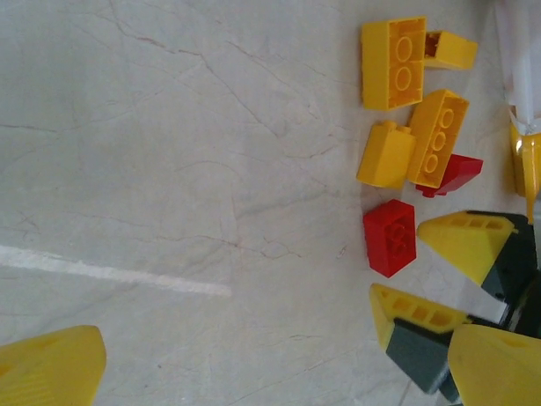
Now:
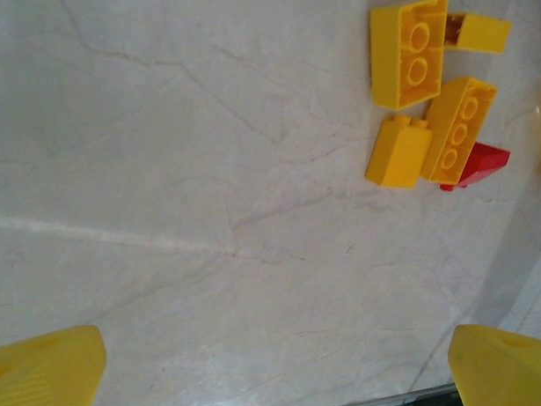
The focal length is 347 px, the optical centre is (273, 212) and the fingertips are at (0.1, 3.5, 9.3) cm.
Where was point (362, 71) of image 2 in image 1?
[354, 78]
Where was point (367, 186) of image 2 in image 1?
[358, 187]
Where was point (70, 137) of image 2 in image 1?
[96, 111]
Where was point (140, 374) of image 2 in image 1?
[136, 371]
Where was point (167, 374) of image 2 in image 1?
[163, 373]
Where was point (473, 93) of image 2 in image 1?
[449, 105]
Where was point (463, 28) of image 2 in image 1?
[439, 44]
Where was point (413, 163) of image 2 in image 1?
[399, 165]
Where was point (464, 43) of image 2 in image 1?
[440, 57]
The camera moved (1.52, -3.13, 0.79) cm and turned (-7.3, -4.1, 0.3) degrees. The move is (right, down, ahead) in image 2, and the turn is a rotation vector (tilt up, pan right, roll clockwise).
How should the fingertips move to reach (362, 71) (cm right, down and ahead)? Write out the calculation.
Match in image 1: (354, 78)
Lens distortion: small
With the camera's turn undone = (354, 78) rotated by (7.3, 4.1, -0.3) degrees = (386, 20)
Shift in y = 20 − 71 = -51 px
Pixels from centre = 20 − 212 = -192 px
Depth = (focal length × move down − pixels from centre × move ahead) ÷ shift = (347 × (-3.13) − (-192) × 0.79) ÷ (-51) = (-1086.11 − (-151.68)) ÷ (-51) = -934.43 ÷ (-51) = 18.3 cm
Right of the camera = (x − centre x) × depth ÷ focal length = (362 − 273) × 18.3 ÷ 347 = 4.7 cm
Down from the camera = (y − centre y) × depth ÷ focal length = (71 − 212) × 18.3 ÷ 347 = -7.4 cm
Offset = (right, down, depth) − fingertips = (4.7, -7.4, 18.3) − (0.1, 3.5, 9.3) = (4.6, -10.9, 9.0) cm
Between the fingers? no
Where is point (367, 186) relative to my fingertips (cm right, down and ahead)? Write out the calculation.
Match in image 1: (358, 187)
Lens distortion: small
With the camera's turn undone = (358, 187) rotated by (7.3, 4.1, -0.3) degrees = (386, 140)
Shift in y = 140 − 186 = -46 px
Pixels from centre = 140 − 212 = -72 px
Depth = (focal length × move down − pixels from centre × move ahead) ÷ shift = (347 × (-3.13) − (-72) × 0.79) ÷ (-46) = (-1086.11 − (-56.88)) ÷ (-46) = -1029.23 ÷ (-46) = 22.4 cm
Right of the camera = (x − centre x) × depth ÷ focal length = (367 − 273) × 22.4 ÷ 347 = 6.1 cm
Down from the camera = (y − centre y) × depth ÷ focal length = (186 − 212) × 22.4 ÷ 347 = -1.7 cm
Offset = (right, down, depth) − fingertips = (6.1, -1.7, 22.4) − (0.1, 3.5, 9.3) = (6.0, -5.2, 13.1) cm
Between the fingers? no
